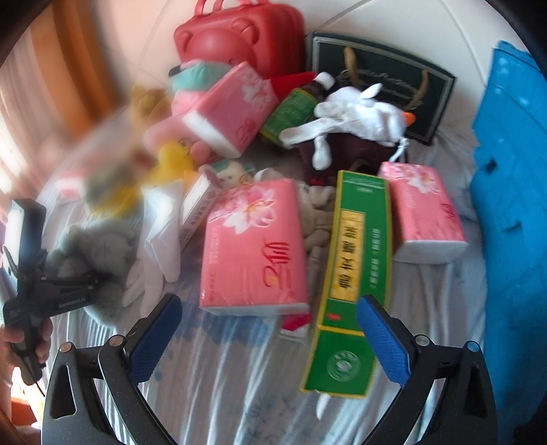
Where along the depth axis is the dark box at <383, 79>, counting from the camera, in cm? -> About 25.3 centimeters
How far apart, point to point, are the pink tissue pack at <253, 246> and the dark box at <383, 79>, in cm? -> About 36.0 centimeters
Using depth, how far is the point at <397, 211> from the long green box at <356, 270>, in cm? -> About 8.7 centimeters
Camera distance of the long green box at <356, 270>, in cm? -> About 15.2 centimeters
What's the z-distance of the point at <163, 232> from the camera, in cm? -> About 19.1 centimeters
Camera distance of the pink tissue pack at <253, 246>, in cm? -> About 16.2 centimeters
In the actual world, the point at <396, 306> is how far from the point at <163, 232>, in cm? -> About 24.3 centimeters
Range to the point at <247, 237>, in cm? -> About 16.7 centimeters
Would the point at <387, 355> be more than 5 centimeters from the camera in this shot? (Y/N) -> Y
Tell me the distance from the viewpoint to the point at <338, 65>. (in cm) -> About 26.5 centimeters
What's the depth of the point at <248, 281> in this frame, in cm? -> About 15.1 centimeters
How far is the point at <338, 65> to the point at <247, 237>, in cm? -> About 34.0 centimeters
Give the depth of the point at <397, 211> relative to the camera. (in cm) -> About 18.5 centimeters
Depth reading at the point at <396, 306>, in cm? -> About 17.2 centimeters
